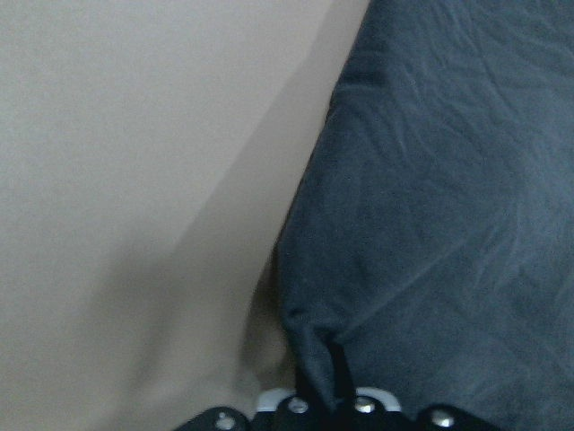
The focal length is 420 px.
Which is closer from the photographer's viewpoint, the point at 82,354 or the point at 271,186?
the point at 82,354

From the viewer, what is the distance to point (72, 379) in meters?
0.123

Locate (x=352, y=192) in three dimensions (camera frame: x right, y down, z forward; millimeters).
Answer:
(28, -11, 176)

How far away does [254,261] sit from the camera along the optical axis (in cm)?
15.5

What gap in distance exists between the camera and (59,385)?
0.121 m

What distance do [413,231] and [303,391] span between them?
0.096 metres

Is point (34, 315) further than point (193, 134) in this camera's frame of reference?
No

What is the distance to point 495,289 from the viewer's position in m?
0.210

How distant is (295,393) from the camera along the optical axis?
4.74 inches

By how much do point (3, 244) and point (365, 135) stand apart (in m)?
0.138

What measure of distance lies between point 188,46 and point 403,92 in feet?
0.335

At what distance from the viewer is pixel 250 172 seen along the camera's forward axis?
0.511 ft

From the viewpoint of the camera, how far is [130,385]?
13.2 centimetres

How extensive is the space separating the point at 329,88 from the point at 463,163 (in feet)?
0.269

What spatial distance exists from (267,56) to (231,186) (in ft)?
0.175

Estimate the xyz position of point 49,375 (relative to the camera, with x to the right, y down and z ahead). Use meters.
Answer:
(-0.069, 0.046, 0.120)

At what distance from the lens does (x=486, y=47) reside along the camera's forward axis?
231 millimetres

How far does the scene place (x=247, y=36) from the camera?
0.157 m

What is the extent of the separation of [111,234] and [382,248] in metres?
0.107

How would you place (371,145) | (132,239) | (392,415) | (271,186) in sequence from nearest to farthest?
(392,415) < (132,239) < (271,186) < (371,145)

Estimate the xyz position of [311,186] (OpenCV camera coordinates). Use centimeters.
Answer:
(1.0, -1.3, 16.8)

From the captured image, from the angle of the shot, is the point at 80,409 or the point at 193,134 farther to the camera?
the point at 193,134

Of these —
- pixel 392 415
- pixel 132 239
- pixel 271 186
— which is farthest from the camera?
pixel 271 186
